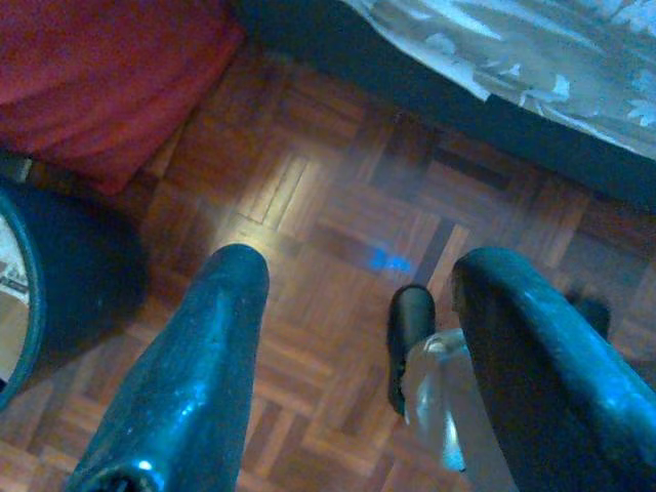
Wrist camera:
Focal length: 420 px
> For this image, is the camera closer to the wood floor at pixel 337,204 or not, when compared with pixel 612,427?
No.
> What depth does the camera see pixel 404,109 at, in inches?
25.5 inches.
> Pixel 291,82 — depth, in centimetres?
65.4 centimetres.
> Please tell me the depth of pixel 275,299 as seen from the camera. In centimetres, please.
65.9 centimetres.
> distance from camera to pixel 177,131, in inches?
26.0 inches.
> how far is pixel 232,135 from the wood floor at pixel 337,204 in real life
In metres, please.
0.200 metres.
